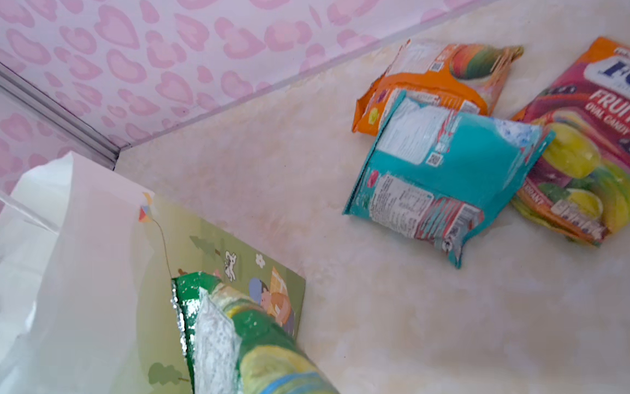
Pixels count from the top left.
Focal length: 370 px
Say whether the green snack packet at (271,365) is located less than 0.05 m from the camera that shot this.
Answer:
no
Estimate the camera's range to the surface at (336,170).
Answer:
Maybe 0.472 m.
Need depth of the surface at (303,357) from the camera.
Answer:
0.087 m from the camera.
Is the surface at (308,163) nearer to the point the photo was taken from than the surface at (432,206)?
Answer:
no
